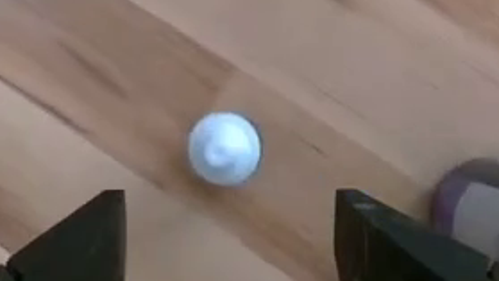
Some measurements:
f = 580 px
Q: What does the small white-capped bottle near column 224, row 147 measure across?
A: It measures about 18 mm.
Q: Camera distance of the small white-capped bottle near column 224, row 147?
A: Close to 131 mm.
